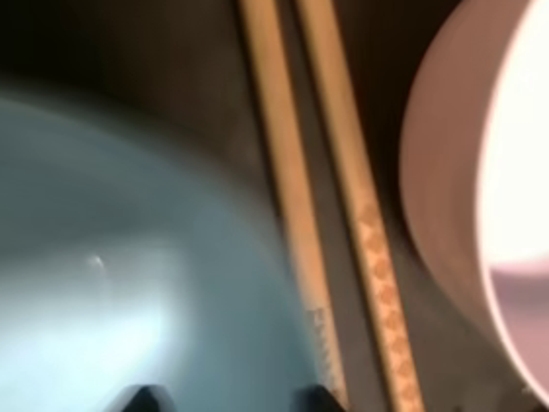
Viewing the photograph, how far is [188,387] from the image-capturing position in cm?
13.9

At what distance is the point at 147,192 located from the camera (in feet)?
0.43

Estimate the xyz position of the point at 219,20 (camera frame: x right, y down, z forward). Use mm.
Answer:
(-12, -41, 138)

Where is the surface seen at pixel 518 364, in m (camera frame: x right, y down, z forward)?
(0.044, 0.028, 0.118)

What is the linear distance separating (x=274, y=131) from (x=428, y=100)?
0.111 ft

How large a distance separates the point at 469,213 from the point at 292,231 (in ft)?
0.16

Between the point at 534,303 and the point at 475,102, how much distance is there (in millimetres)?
84

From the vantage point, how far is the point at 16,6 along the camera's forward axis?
0.404ft

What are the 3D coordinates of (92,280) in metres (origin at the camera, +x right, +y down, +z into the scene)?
(-0.038, 0.015, 0.129)

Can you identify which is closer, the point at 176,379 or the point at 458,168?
the point at 458,168

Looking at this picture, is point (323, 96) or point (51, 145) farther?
point (323, 96)

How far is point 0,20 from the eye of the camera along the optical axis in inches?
4.82

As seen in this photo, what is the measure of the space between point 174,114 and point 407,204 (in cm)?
5.8

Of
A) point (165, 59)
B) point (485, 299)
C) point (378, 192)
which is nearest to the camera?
point (485, 299)

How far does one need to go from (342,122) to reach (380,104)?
12mm

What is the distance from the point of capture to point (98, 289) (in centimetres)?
13.0

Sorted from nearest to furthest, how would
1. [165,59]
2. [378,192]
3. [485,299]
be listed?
1. [485,299]
2. [165,59]
3. [378,192]

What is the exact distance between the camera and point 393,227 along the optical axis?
0.16 meters

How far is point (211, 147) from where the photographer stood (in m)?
0.14

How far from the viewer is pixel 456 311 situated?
0.570 feet

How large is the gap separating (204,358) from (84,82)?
2.55 inches

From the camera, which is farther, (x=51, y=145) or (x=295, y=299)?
(x=295, y=299)

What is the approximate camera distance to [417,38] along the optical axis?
0.15m
